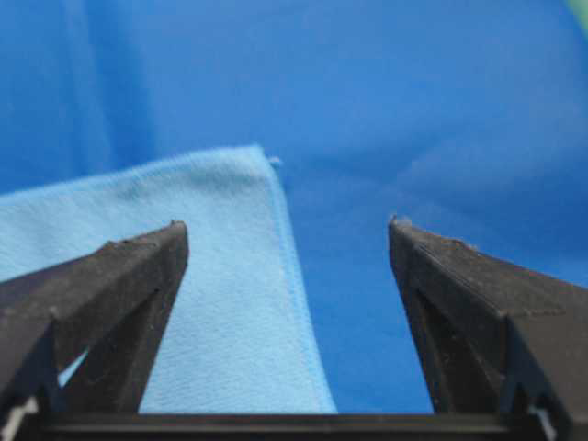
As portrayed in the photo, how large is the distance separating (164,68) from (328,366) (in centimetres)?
15.4

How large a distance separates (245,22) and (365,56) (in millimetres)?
60

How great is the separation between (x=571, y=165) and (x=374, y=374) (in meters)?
0.131

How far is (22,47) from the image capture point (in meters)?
0.273

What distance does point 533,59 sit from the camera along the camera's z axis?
28.2 cm

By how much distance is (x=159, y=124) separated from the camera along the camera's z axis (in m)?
0.264

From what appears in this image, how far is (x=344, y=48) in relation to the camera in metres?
0.282

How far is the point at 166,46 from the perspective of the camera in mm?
279

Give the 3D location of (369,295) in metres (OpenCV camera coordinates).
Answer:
(0.036, 0.032, 0.242)

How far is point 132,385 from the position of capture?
0.386 feet

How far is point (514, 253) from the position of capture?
25.0cm

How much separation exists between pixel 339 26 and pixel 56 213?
158mm

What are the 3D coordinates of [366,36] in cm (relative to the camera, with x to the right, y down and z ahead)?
(4.0, -8.8, 28.4)

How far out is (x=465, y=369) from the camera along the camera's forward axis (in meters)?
0.115

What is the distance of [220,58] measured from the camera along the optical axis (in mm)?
278

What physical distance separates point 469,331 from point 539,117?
20.7 centimetres

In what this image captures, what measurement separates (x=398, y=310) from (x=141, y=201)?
0.116 metres

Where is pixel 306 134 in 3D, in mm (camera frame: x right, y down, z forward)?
(10, -37, 265)
